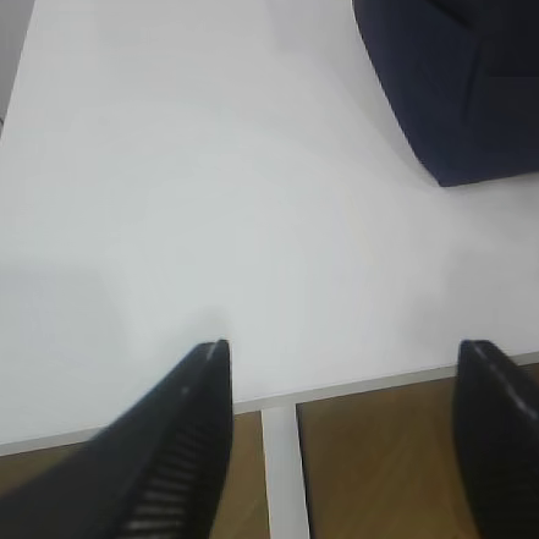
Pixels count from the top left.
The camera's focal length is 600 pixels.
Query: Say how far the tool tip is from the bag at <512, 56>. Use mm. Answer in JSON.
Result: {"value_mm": 302}
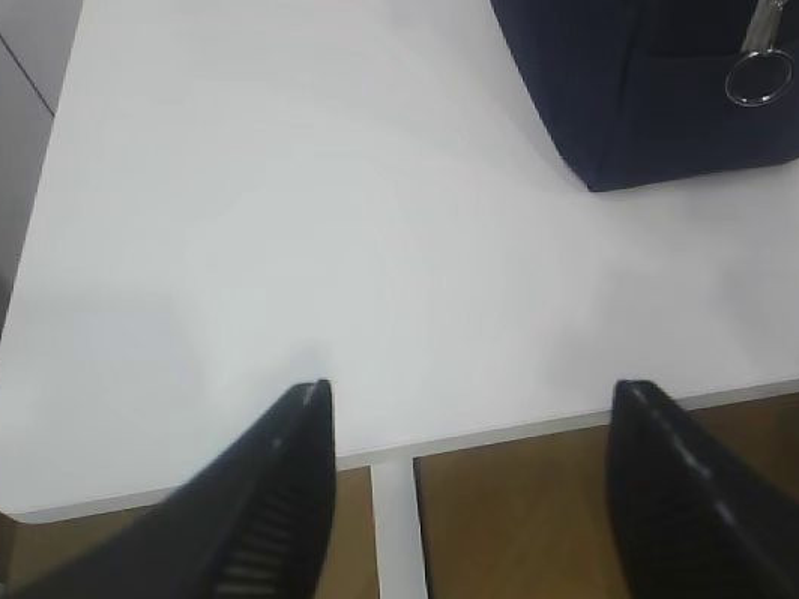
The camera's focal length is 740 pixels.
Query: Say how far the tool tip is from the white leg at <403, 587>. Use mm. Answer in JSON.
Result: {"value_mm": 378}
